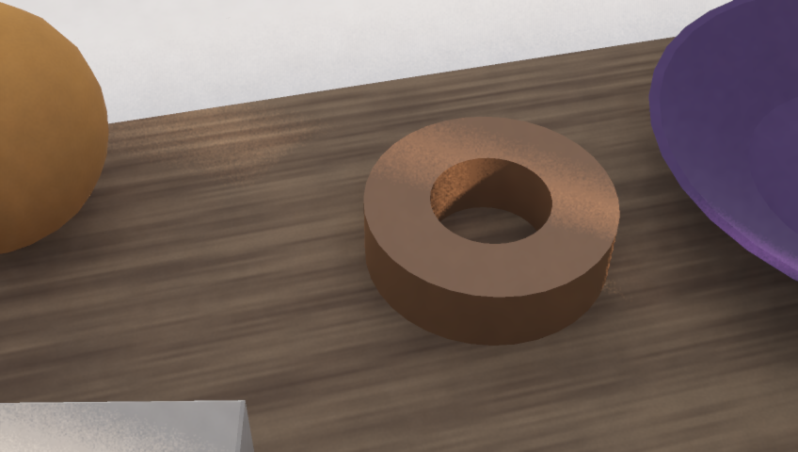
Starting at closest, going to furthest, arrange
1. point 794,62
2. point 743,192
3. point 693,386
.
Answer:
point 693,386 < point 743,192 < point 794,62

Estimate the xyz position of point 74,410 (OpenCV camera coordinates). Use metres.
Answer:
(-0.069, 0.039, 0.221)

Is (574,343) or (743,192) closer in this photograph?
(574,343)

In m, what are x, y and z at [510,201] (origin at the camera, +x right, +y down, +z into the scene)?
(0.031, -0.007, 0.293)

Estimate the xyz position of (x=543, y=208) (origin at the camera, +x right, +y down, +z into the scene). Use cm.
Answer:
(3.9, -0.5, 28.3)

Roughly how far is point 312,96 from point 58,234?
9.0cm

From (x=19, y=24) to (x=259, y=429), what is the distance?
0.382 feet

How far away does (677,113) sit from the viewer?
11.75 inches

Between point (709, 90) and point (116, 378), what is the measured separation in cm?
18.9

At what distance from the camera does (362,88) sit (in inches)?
13.17

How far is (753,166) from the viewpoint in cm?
30.4

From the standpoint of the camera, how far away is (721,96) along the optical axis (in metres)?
0.315

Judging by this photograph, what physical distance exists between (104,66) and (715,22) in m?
1.321

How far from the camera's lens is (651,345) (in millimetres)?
264

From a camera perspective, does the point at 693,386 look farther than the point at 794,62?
No

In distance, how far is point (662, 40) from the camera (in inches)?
13.90

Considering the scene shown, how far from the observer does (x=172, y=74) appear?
1.511 meters

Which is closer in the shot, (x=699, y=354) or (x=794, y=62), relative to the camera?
(x=699, y=354)

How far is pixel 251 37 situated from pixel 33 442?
140.7 centimetres

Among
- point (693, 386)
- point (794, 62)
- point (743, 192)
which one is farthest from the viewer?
point (794, 62)

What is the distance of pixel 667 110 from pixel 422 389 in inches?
4.31

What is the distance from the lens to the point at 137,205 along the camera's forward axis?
0.975ft

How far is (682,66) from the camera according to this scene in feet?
1.022
